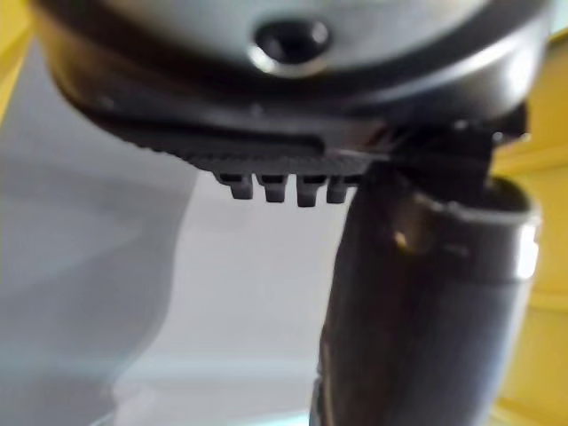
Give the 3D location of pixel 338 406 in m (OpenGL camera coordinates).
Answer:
(0.012, -0.050, -0.074)

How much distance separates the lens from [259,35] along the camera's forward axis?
0.048 m

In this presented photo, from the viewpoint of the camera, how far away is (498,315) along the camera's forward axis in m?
0.052

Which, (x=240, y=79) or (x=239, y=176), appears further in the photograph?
(x=239, y=176)

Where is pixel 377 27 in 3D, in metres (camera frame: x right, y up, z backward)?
(0.015, 0.037, -0.049)

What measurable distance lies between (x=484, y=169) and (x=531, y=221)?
1.4 cm

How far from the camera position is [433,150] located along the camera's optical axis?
0.193 ft

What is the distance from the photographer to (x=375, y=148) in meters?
0.061

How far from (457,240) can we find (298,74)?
45 millimetres

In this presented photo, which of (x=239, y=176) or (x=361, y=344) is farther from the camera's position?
(x=239, y=176)

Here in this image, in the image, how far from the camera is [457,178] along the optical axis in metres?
0.057

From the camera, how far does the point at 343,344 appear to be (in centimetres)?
6.8

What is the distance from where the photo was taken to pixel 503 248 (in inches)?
1.98

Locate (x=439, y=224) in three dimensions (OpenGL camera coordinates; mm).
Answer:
(28, 1, -52)

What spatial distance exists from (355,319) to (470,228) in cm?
3.2

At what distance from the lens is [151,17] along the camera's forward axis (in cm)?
4.5

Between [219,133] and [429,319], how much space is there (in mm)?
58

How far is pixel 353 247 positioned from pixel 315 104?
1.33 inches

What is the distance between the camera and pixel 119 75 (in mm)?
53

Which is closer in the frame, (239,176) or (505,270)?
(505,270)

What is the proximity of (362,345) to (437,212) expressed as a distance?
0.035 m
